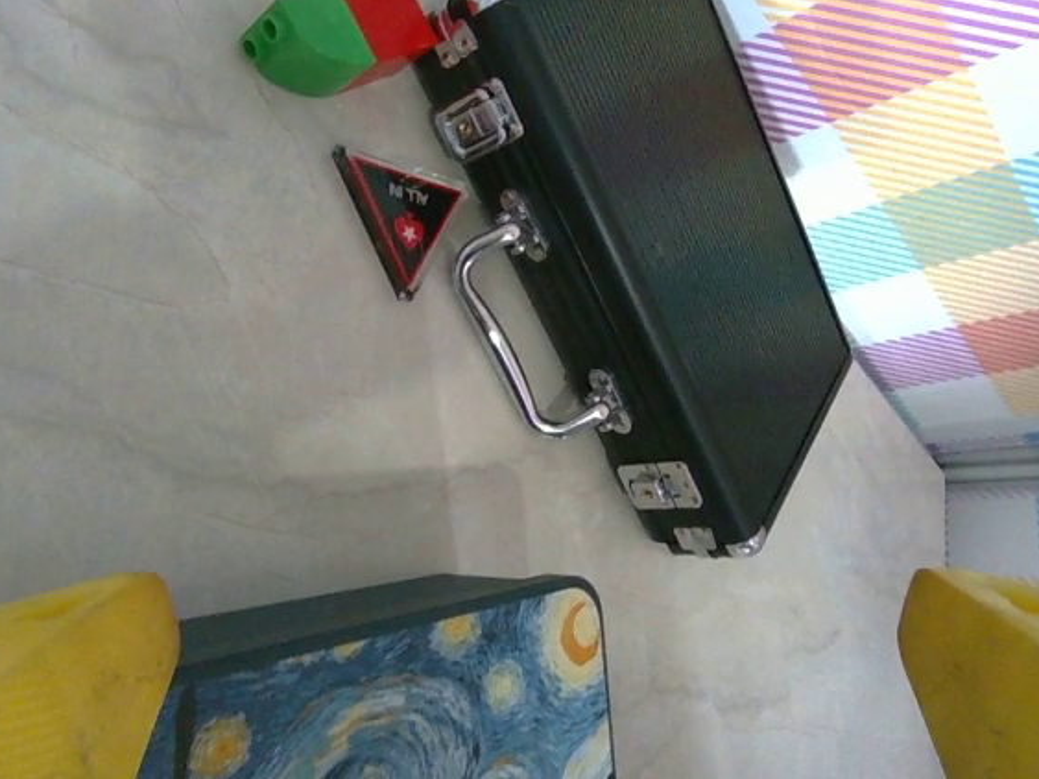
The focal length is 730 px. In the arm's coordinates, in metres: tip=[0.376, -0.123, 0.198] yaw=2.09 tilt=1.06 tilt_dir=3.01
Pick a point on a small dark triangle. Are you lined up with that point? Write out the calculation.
Small dark triangle: at (403, 211)
Going straight down, the gripper lands at: (80, 592)
Error right in the picture ≈ 0.095 m
Error up in the picture ≈ 0.152 m
Picture right, in the arm's axes = (cos(yaw), sin(yaw)) = (cos(2.09), sin(2.09)) = (-0.496, 0.868)
Picture up, in the arm's axes = (-sin(yaw), cos(yaw)) = (-0.868, -0.496)
Move = error right × picture right + error up × picture up = 0.095 × (-0.496, 0.868) + 0.152 × (-0.868, -0.496) = (-0.179, 0.007) m
New position = tip + move = (0.376, -0.123) + (-0.179, 0.007) = (0.197, -0.116) m
Distance to move = √((-0.179)² + 0.007²) = 0.179 m
Lined up (within 0.02 m)? 0.179 ≥ 0.02, so no
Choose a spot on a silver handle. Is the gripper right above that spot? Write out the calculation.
Silver handle: at (499, 338)
Going straight down, the gripper lands at: (80, 592)
Error right in the picture ≈ 0.150 m
Error up in the picture ≈ 0.107 m
Picture right, in the arm's axes = (cos(yaw), sin(yaw)) = (cos(2.09), sin(2.09)) = (-0.496, 0.868)
Picture up, in the arm's axes = (-sin(yaw), cos(yaw)) = (-0.868, -0.496)
Move = error right × picture right + error up × picture up = 0.150 × (-0.496, 0.868) + 0.107 × (-0.868, -0.496) = (-0.167, 0.077) m
New position = tip + move = (0.376, -0.123) + (-0.167, 0.077) = (0.209, -0.046) m
Distance to move = √((-0.167)² + 0.077²) = 0.184 m
Lined up (within 0.02 m)? 0.184 ≥ 0.02, so no
